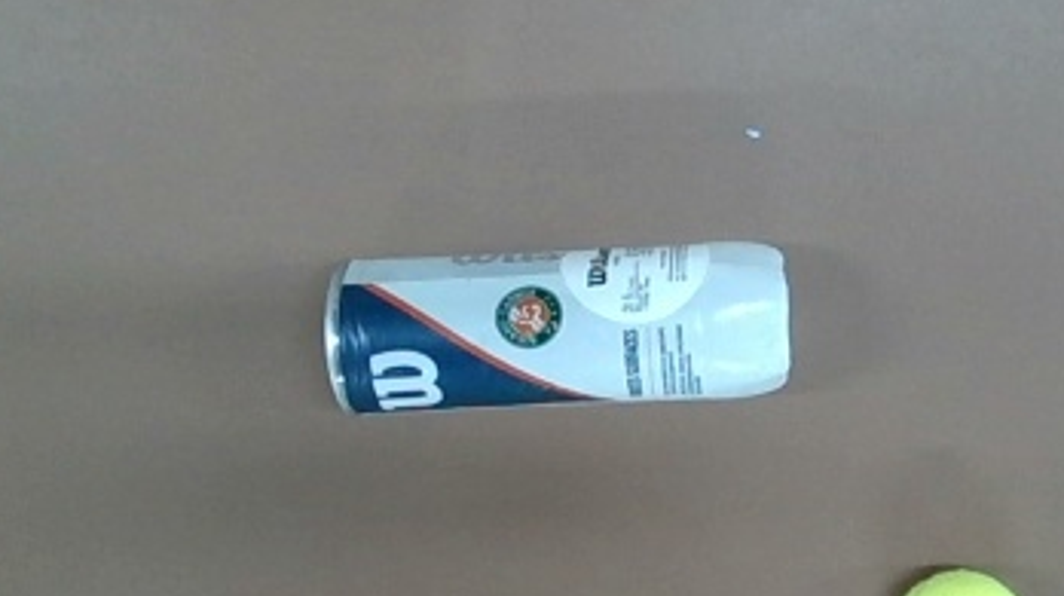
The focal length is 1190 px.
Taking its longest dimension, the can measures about 210mm.
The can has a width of 70mm.
